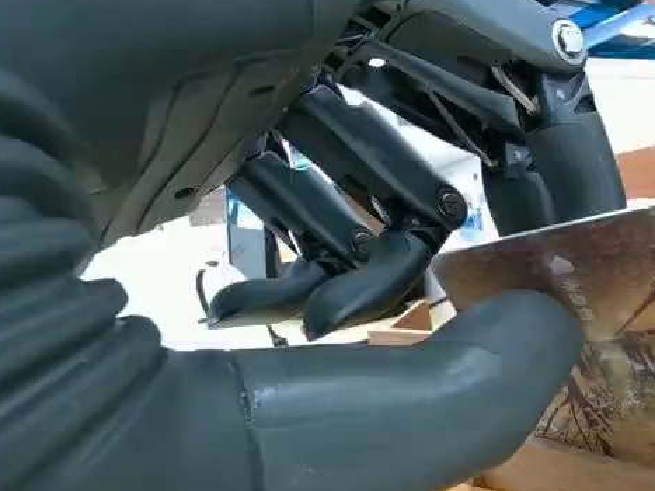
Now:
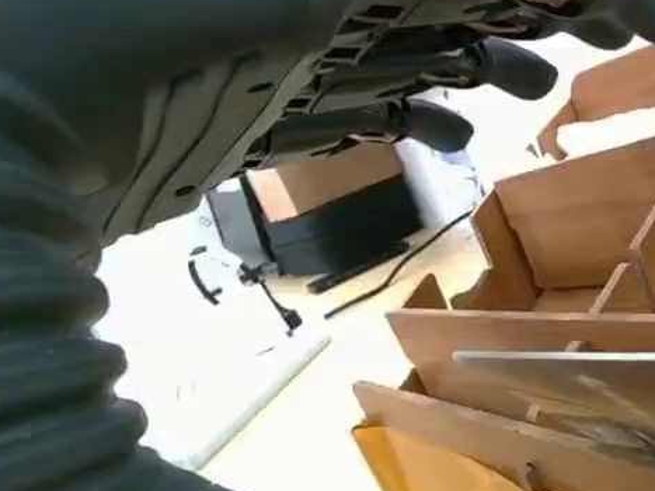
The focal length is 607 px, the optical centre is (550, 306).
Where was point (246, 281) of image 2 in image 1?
hidden
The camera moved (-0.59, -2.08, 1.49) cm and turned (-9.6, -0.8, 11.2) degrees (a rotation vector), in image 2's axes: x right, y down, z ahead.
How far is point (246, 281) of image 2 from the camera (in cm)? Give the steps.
In image 1: hidden, so can't triangulate
Estimated depth ≈ 54.2 cm
